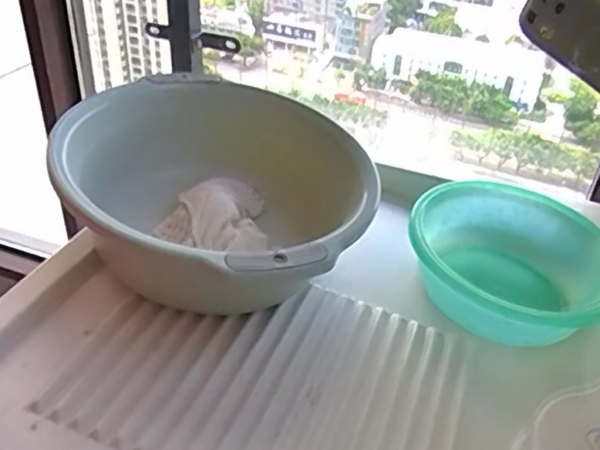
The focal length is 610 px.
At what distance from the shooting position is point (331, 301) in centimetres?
64.0

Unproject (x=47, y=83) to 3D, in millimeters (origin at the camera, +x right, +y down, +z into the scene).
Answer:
(-414, -232, 1001)

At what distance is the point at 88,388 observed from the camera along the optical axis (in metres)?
0.52

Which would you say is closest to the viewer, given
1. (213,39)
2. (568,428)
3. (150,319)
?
(568,428)

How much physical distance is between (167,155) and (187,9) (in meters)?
0.39

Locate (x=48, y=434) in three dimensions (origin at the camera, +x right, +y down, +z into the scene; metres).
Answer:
(-0.198, 0.165, 0.481)

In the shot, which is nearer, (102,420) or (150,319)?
(102,420)

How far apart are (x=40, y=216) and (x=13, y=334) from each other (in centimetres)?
66.3

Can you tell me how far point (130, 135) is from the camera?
27.48 inches

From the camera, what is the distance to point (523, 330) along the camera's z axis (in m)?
0.57

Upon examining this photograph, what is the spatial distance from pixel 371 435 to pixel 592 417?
178 millimetres

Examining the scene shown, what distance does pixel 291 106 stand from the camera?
0.72 metres

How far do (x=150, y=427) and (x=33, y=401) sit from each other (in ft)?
0.32

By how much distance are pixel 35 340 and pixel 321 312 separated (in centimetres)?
27.0

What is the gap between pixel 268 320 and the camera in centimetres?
60.1

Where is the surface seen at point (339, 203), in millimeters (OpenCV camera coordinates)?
(45, -24, 687)

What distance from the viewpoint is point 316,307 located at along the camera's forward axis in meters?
0.63

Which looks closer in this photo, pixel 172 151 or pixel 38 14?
pixel 172 151

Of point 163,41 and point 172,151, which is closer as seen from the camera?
point 172,151

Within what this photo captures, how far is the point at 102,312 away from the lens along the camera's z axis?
0.58 meters

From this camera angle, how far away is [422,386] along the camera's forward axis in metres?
0.56

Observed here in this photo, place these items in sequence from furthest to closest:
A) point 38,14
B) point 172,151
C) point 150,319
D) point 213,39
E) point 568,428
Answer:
point 213,39 > point 38,14 > point 172,151 > point 150,319 > point 568,428

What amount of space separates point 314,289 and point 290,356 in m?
0.09
